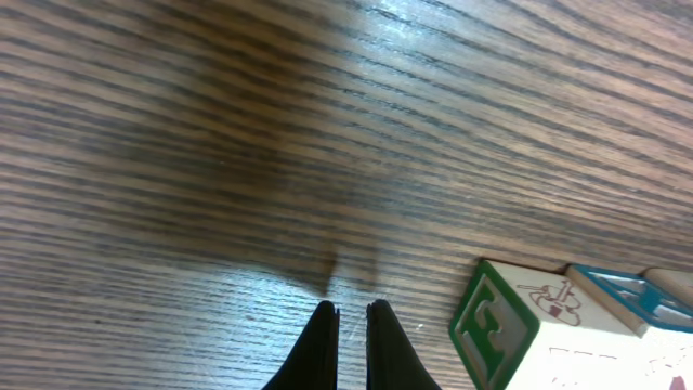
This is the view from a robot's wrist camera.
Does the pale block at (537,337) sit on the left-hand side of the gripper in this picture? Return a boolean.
false
